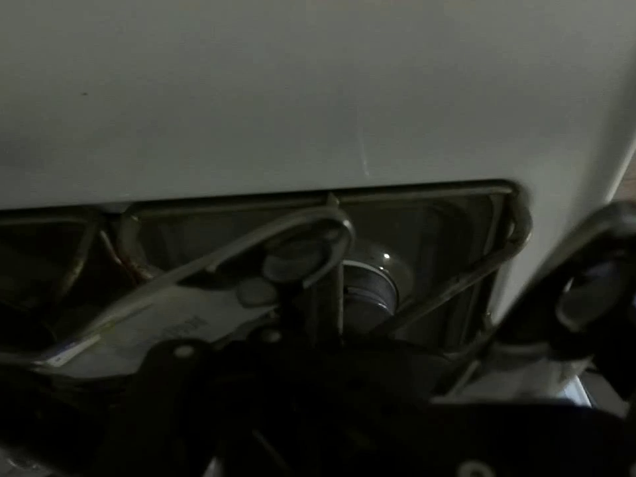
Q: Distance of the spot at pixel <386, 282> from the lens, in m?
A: 0.309 m
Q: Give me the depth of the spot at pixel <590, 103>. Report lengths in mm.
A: 220 mm
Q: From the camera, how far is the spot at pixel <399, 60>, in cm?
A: 20.3 cm
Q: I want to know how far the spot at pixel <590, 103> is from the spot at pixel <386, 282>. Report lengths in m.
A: 0.153 m
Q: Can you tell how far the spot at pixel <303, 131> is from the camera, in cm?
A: 22.3 cm
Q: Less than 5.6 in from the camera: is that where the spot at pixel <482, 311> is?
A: no
